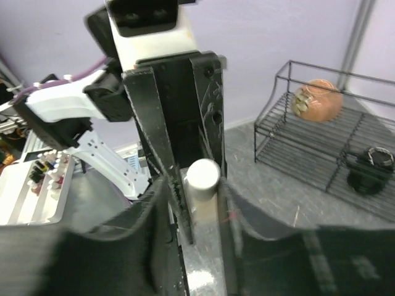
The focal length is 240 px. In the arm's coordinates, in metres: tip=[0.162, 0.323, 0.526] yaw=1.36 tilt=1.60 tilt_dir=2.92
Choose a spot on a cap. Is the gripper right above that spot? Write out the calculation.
Cap: pixel (203, 176)
Where the gripper would land: (193, 182)
Offset right in the image ≈ 0.009 m
Offset up in the image ≈ -0.006 m (as if seen from straight overhead; perspective puts the point's pixel above the landing spot)
Image right, in the arm's axes = (cos(yaw), sin(yaw)) = (cos(1.36), sin(1.36)) = (0.209, 0.978)
Image up, in the arm's axes = (-sin(yaw), cos(yaw)) = (-0.978, 0.209)
Move = offset right × image right + offset up × image up = 0.009 × (0.209, 0.978) + (-0.006) × (-0.978, 0.209) = (0.008, 0.008) m
Goal = tip + move = (0.162, 0.323) + (0.008, 0.008) = (0.170, 0.331) m
Distance to move = √(0.008² + 0.008²) = 0.011 m
Lined up (within 0.02 m)? 0.011 < 0.02, so yes
